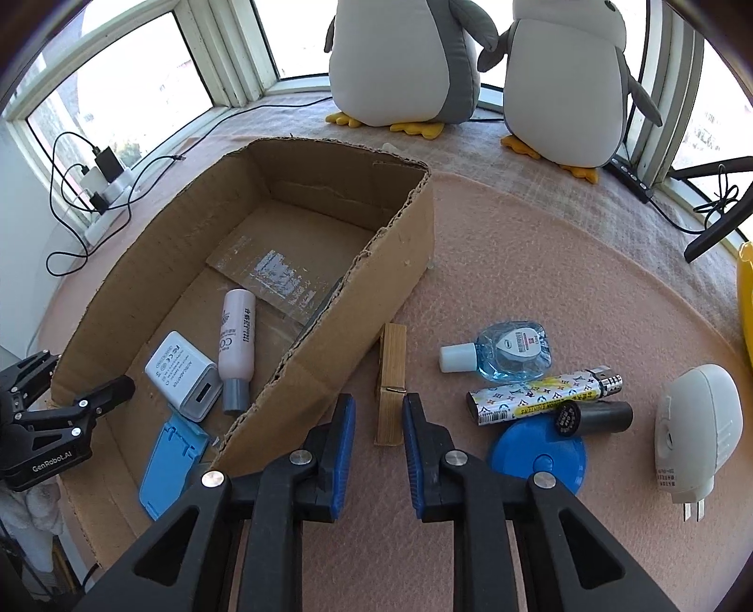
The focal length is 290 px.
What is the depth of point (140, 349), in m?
0.173
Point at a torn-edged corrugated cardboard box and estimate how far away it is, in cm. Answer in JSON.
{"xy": [386, 264], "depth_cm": 11.1}
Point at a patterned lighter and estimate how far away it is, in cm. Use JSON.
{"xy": [541, 398], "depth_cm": 11.0}
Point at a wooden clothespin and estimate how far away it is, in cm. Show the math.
Location: (391, 382)
Opposite edges: (387, 446), (395, 323)
Apparent size = √((395 - 387)² + (446 - 323)²) = 123 px
Actual size ≈ 5.9 cm
Distance from the camera = focal length × actual size / apparent size = 290 × 5.9 / 123 = 13.9 cm
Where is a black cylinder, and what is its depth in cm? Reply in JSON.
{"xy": [596, 417], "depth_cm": 9.5}
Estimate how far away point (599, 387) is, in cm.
10.5
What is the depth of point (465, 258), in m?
0.171
